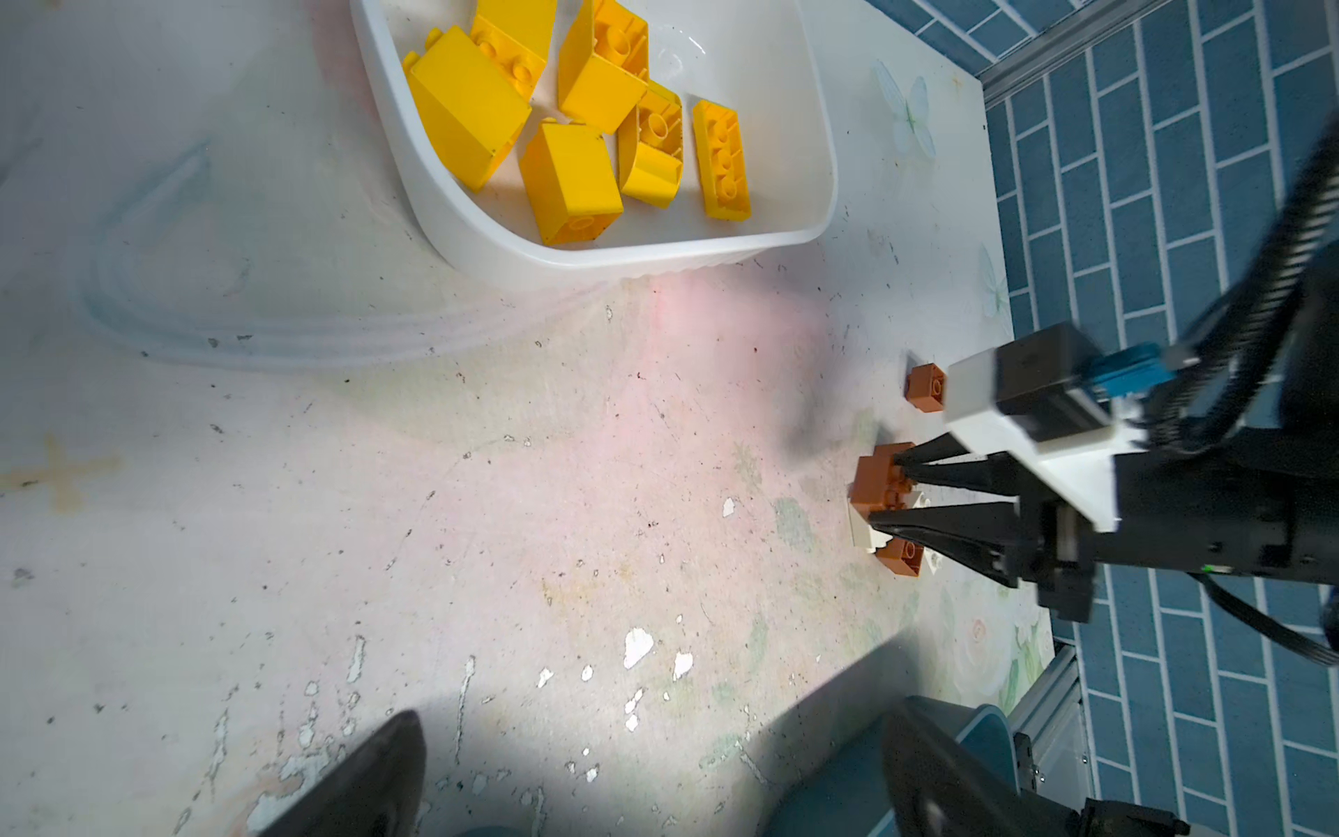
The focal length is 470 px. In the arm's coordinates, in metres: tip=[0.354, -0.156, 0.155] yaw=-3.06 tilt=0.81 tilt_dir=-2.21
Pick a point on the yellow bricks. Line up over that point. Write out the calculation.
Yellow bricks: at (579, 145)
Where the gripper would land: (462, 610)
Gap right in the picture ≈ 0.036 m
Gap up in the picture ≈ 0.202 m
Picture right, in the arm's axes = (cos(yaw), sin(yaw)) = (cos(-3.06), sin(-3.06)) = (-0.997, -0.082)
Picture up, in the arm's axes = (-sin(yaw), cos(yaw)) = (0.082, -0.997)
Move = gap right × picture right + gap up × picture up = 0.036 × (-0.997, -0.082) + 0.202 × (0.082, -0.997) = (-0.019, -0.204) m
Goal = tip + move = (0.354, -0.156) + (-0.019, -0.204) = (0.335, -0.360) m
Length of the move = √((-0.019)² + (-0.204)²) = 0.205 m
Already lined up (within 0.02 m)? 0.205 ≥ 0.02, so no
